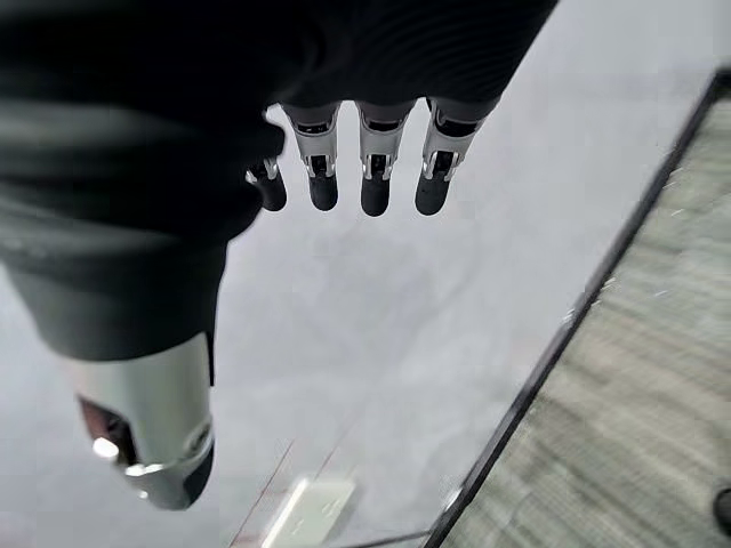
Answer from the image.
Q: If I drew a straight line from point (504,347) to point (313,179), how long would it be (inches)?
A: 17.2 inches
Q: Tell which is farther away: point (634,59) or point (313,179).
A: point (634,59)
Q: Find how much deeper point (504,347) is than point (262,505) in this image. [inches]
A: 5.2 inches
Q: distance from camera to point (326,180) (inches)?
A: 6.5 inches
Q: Depth reading at point (213,264) (inches)?
A: 2.7 inches
Q: How far from the camera would you say point (358,401) is (inches)?
A: 15.4 inches
